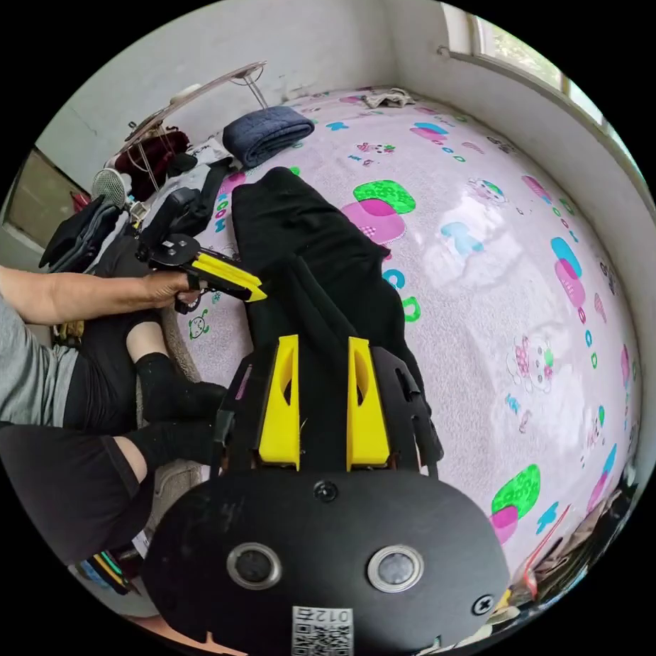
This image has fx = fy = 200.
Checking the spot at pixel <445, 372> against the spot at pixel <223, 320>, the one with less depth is the spot at pixel <445, 372>.
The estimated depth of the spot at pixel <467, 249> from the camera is 72.9 centimeters.
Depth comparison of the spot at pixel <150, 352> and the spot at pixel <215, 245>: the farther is the spot at pixel <215, 245>.
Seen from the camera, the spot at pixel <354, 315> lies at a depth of 61.8 centimeters.
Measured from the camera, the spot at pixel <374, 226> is 82.3 centimeters away.
